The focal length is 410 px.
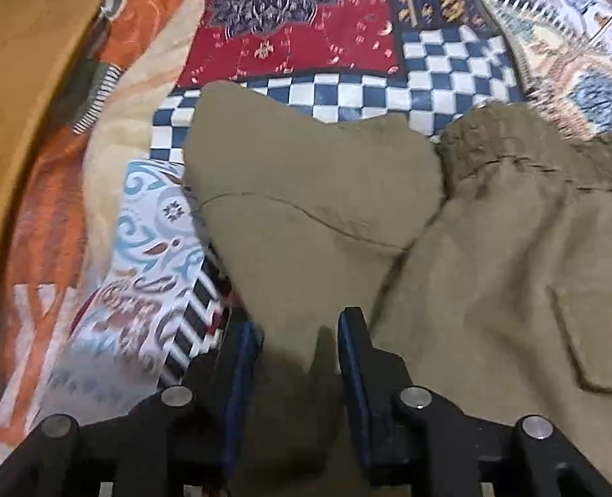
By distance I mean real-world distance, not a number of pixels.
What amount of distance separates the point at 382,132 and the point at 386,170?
0.03m

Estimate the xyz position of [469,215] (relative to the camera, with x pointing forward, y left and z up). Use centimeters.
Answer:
(15.2, -6.5, 1.2)

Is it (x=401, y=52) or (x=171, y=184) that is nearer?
(x=171, y=184)

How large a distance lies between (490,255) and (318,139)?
0.09 m

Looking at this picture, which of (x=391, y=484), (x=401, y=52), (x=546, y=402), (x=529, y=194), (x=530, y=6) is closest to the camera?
(x=391, y=484)

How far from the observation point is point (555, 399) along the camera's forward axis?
11.2 cm

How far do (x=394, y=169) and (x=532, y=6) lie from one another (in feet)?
0.91

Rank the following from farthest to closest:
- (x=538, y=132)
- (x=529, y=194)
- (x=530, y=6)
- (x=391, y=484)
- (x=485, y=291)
(x=530, y=6), (x=538, y=132), (x=529, y=194), (x=485, y=291), (x=391, y=484)

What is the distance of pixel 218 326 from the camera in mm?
148

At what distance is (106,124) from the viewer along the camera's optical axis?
25.5 cm

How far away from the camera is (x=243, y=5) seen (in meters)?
0.28

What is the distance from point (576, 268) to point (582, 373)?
0.04 metres

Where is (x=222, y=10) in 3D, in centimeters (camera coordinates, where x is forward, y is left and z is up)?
(28.2, 6.8, 19.2)

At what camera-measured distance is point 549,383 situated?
11.5 cm

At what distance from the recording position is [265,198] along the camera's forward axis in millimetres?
147

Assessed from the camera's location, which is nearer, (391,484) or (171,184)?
(391,484)

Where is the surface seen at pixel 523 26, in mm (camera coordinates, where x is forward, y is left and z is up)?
(267, -186, 184)

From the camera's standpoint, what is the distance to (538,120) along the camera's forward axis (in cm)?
18.6

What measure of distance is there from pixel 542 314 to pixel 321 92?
0.18m

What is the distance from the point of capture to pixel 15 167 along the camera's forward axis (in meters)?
0.23

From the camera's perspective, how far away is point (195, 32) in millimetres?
285

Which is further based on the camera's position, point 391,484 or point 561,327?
point 561,327

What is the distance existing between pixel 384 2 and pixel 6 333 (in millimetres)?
361
